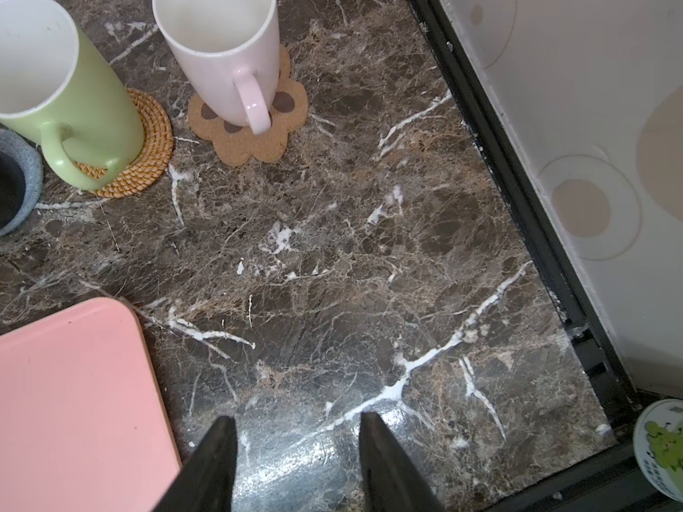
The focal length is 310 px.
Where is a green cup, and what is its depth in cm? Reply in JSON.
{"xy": [33, 74], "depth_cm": 23.7}
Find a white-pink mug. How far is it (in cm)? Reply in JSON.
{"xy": [218, 23], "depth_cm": 24.6}
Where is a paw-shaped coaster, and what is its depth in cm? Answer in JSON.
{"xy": [236, 142], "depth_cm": 29.5}
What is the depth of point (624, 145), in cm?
25.2
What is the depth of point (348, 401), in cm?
26.9
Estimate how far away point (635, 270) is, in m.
0.28
